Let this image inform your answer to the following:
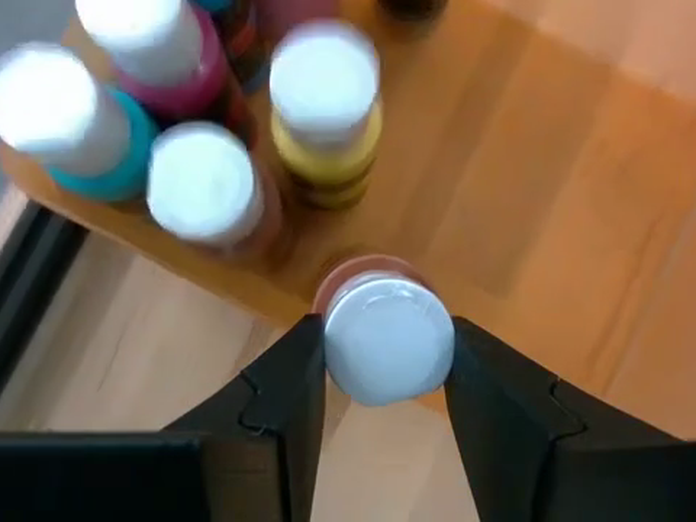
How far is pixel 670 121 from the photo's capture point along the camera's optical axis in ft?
0.72

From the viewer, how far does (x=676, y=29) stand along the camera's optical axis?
22.2 centimetres

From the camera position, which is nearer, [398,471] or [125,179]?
[125,179]

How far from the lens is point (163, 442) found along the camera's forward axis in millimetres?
35

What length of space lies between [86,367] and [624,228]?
24.9 cm

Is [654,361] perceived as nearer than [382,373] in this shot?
No

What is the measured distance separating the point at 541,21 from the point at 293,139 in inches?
6.39

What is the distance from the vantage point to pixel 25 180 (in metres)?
0.15

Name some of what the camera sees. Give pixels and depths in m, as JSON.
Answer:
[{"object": "small brown white-capped paint bottle", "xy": [380, 341], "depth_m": 0.095}]

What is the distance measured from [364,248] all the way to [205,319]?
3.04 inches

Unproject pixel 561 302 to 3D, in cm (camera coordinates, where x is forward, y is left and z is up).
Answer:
(21.0, -9.5, -1.8)

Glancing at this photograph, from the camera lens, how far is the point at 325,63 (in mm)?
115

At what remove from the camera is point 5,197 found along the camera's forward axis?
0.21m

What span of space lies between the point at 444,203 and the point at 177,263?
0.12 metres

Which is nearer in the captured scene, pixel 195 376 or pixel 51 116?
pixel 51 116

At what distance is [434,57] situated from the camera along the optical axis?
0.722 feet

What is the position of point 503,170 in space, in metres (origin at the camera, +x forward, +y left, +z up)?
(0.216, -0.071, 0.041)

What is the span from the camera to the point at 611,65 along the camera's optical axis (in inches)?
8.69
